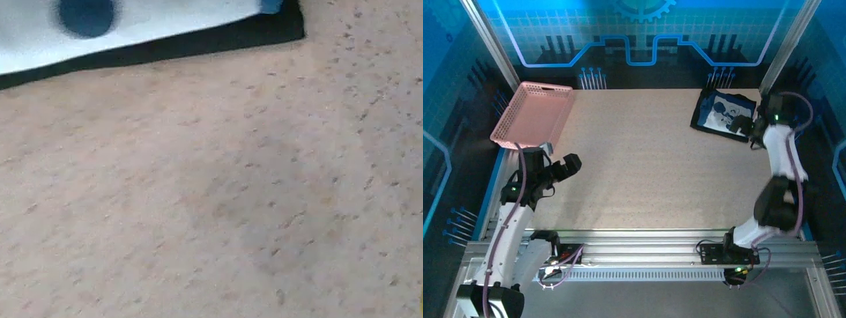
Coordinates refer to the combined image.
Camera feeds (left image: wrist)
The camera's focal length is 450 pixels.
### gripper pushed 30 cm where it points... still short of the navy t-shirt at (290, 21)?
No

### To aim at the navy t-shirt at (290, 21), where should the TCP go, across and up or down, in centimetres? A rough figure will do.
right 5 and up 1

